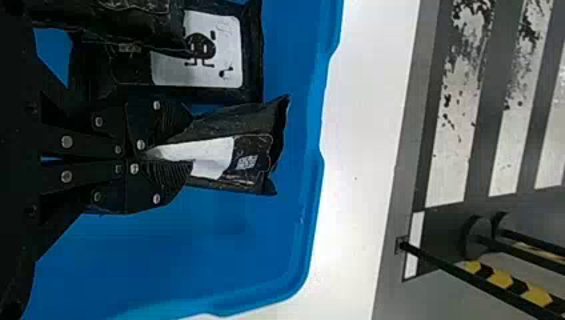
<question>I'd like the distance from the camera to the spot at pixel [463, 80].
a) 168 centimetres b) 98 centimetres c) 290 centimetres d) 499 centimetres</question>
<answer>a) 168 centimetres</answer>
<question>Depth to the spot at pixel [365, 100], please.
a) 88 centimetres b) 54 centimetres c) 34 centimetres</question>
<answer>c) 34 centimetres</answer>
<question>Between the spot at pixel [192, 135] and the spot at pixel [145, 90], how far is it?
a) 24 centimetres b) 13 centimetres c) 47 centimetres d) 7 centimetres</question>
<answer>d) 7 centimetres</answer>
<question>Work out how far the spot at pixel [365, 100] is from the spot at pixel [168, 290].
a) 249 centimetres b) 119 centimetres c) 57 centimetres d) 27 centimetres</question>
<answer>d) 27 centimetres</answer>
<question>From this vantage point, how far off is the spot at pixel [192, 135]?
a) 59 centimetres b) 16 centimetres c) 31 centimetres d) 113 centimetres</question>
<answer>b) 16 centimetres</answer>
<question>Which of the spot at pixel [141, 172] and the spot at pixel [145, 90] is at the greater distance from the camera?
a) the spot at pixel [145, 90] b) the spot at pixel [141, 172]</question>
<answer>a) the spot at pixel [145, 90]</answer>
<question>closer to camera: the spot at pixel [536, 22] or the spot at pixel [168, 290]?
a) the spot at pixel [168, 290] b) the spot at pixel [536, 22]</question>
<answer>a) the spot at pixel [168, 290]</answer>
<question>How far apart, point to point, are the spot at pixel [536, 22] and the spot at pixel [141, 172]?
a) 1761 centimetres b) 950 centimetres c) 276 centimetres d) 512 centimetres</question>
<answer>c) 276 centimetres</answer>
